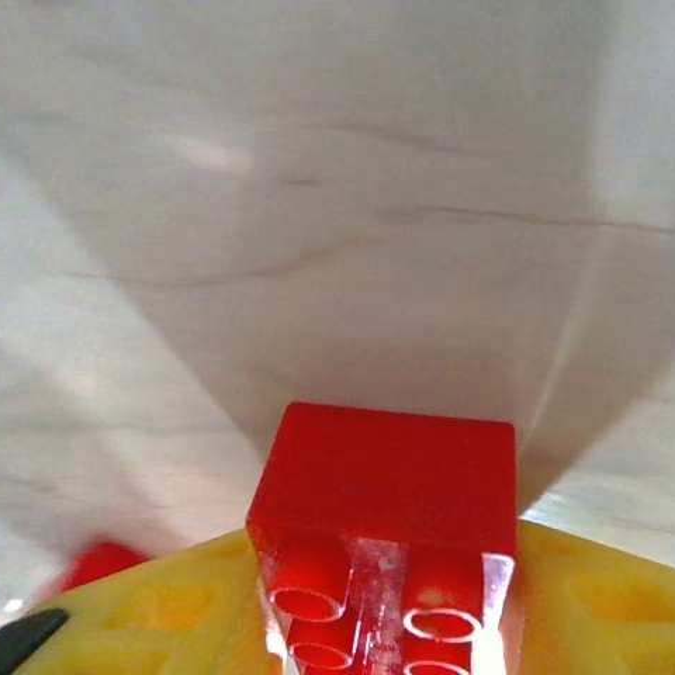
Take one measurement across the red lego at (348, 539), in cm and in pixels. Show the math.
Actual size ≈ 3.0 cm
Endpoints: (252, 539), (515, 539)
Apparent size = 515 − 252 = 263 px
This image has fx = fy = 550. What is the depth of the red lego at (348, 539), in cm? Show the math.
Depth = focal length × actual size / apparent size = 550 × 3.0 / 263 = 6.3 cm
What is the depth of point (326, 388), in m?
0.07
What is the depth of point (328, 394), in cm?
7.4
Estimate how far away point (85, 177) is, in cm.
5.7
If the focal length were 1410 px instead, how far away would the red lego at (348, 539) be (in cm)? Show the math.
Depth = focal length × actual size / apparent size = 1410 × 3.0 / 263 = 16.1 cm
